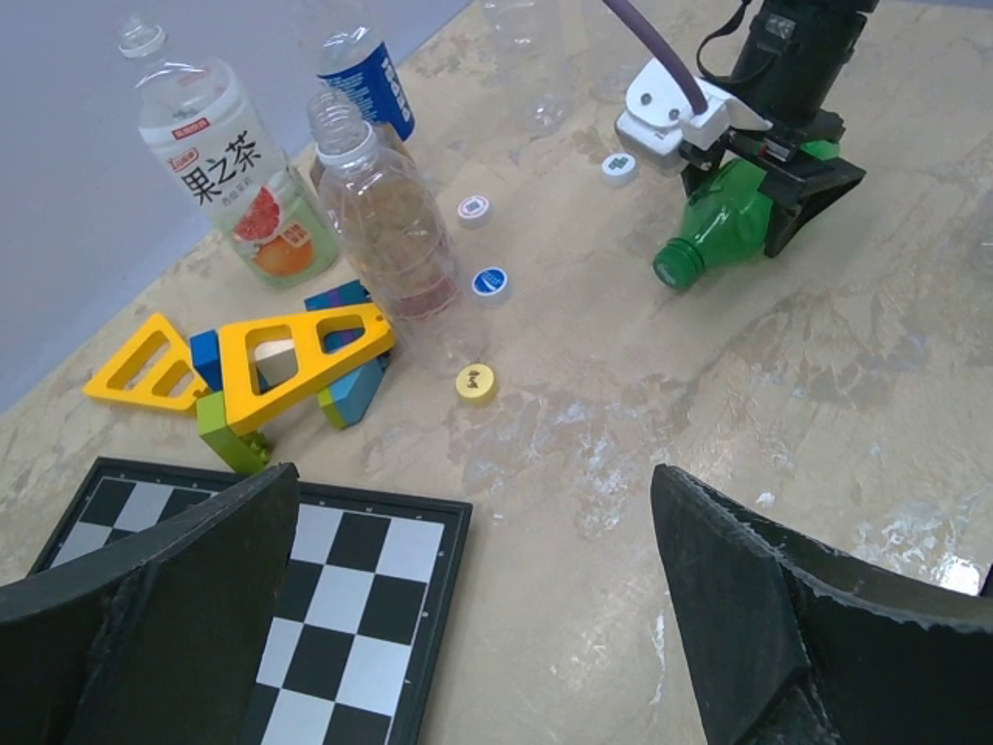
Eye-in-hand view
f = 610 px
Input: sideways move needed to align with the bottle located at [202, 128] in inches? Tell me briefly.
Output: Approximately 8.1 in left.
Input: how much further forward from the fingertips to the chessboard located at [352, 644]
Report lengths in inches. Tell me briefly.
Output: Something like 1.4 in.
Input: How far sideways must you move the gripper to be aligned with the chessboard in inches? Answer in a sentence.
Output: My estimate is 3.1 in left.
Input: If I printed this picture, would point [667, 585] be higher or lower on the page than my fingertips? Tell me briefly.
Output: In the picture, point [667, 585] appears lower than the fingertips.
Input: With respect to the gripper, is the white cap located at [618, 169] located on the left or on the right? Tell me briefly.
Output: The white cap located at [618, 169]? right.
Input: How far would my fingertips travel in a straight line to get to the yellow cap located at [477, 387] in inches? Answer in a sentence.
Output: The gap is 11.2 in.
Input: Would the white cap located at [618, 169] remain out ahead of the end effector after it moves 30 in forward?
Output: No.
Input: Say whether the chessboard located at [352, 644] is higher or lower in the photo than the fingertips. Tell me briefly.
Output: In the photo, the chessboard located at [352, 644] appears lower than the fingertips.
